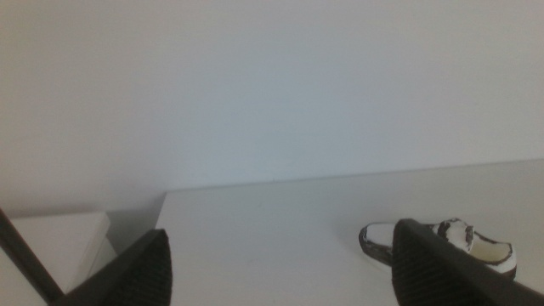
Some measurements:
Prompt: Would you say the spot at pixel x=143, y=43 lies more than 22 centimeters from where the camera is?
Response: yes

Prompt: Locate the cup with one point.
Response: not in this picture

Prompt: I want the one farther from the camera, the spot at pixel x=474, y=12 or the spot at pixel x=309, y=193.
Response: the spot at pixel x=309, y=193

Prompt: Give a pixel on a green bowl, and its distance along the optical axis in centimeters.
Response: no green bowl visible

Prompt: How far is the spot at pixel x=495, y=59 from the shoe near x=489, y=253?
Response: 27.1 centimeters

